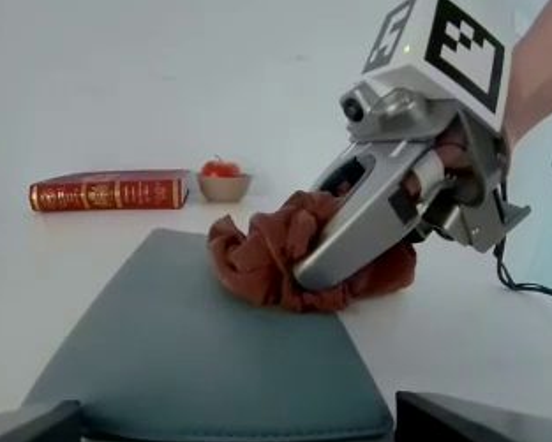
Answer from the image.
Q: Compare the depth of point <388, 287> and point <223, 192>; which is closer to the camera?
A: Going with point <388, 287>.
Q: How far back from the lens is point <284, 159>?
A: Point <284, 159> sits about 63.4 cm away.
Q: In this image, which is closer: point <387, 162> or point <32, 92>?
A: Point <387, 162>, it seems.
Q: How far is point <388, 287> located from point <387, 162>?
A: roughly 9.1 cm
Q: how far away is point <147, 173> from the camera in this shot
A: It's about 51.1 cm away.
Q: For this image, determine the depth of point <43, 247>.
A: Around 24.1 cm.
Q: Judging from the image, how far is point <32, 92> from point <284, 159>?
A: Best guess: 62.5 cm.
Q: how far is it point <147, 173> to point <223, 192>
A: ~17.0 cm
